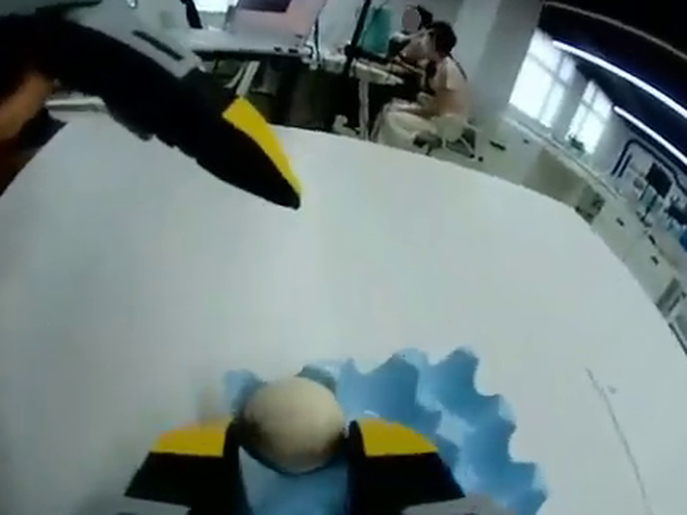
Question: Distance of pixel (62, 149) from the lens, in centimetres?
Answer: About 26cm.

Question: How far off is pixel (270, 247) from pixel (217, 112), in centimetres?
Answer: About 15cm.

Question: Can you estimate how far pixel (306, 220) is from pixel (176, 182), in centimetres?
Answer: About 13cm.

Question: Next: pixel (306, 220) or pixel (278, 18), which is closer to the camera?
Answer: Pixel (306, 220).

